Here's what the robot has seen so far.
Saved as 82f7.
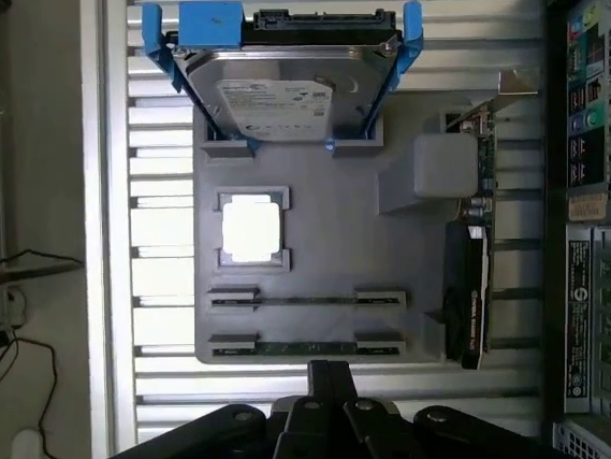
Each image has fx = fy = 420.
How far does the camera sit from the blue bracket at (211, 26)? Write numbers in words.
Seven inches

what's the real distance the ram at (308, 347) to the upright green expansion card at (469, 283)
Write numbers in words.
Five inches

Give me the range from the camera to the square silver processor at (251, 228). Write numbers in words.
Twelve inches

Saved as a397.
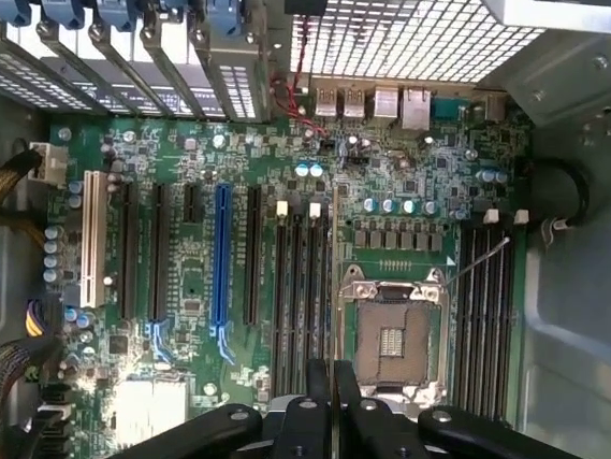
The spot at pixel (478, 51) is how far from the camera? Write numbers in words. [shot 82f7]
Thirteen inches

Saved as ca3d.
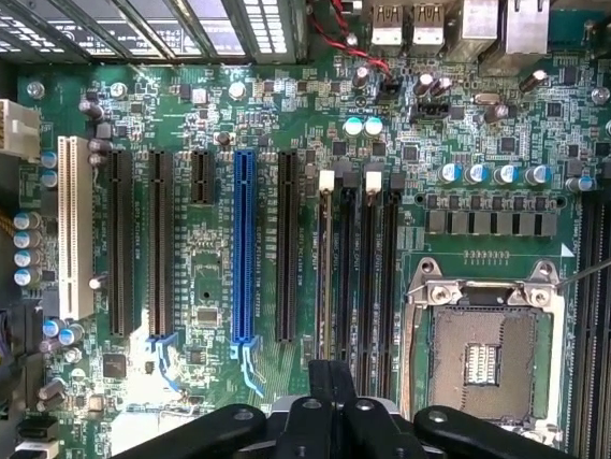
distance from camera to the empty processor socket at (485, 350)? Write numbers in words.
Eight inches

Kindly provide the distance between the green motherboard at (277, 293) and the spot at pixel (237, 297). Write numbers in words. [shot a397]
One inch

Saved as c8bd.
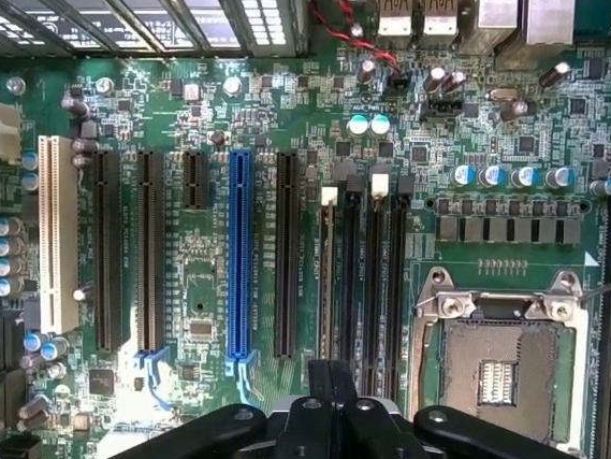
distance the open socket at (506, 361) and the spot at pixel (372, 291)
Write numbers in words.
Three inches

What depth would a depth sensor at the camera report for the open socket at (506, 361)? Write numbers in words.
Seven inches

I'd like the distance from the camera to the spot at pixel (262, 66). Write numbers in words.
Seven inches

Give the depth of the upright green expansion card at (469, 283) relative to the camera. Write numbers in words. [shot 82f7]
Ten inches

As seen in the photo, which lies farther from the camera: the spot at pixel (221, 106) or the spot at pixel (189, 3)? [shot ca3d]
The spot at pixel (221, 106)

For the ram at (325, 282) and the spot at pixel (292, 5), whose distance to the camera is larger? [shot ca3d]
The ram at (325, 282)

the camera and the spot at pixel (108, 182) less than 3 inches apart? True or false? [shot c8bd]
False

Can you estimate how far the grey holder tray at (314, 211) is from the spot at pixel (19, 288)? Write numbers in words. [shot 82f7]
Fifty inches

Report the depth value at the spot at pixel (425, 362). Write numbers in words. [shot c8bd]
Seven inches

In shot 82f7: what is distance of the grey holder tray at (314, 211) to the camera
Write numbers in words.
Thirteen inches

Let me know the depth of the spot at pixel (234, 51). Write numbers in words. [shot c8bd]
Seven inches

